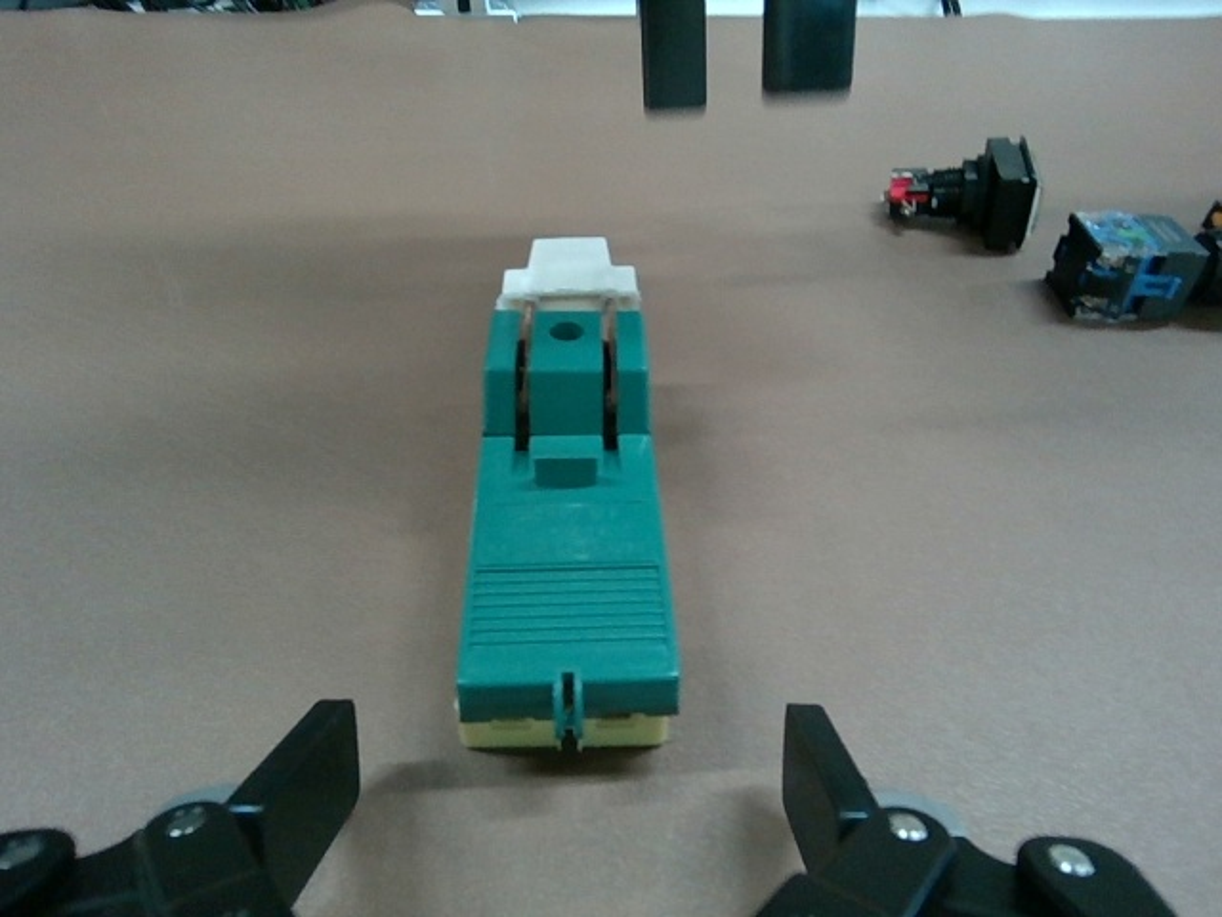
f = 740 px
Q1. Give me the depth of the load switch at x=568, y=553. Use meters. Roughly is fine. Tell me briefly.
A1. From the lens, the load switch at x=568, y=553 is about 0.16 m away.

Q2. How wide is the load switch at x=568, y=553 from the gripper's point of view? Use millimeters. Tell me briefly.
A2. The span of the load switch at x=568, y=553 from edge to edge is 43 mm.

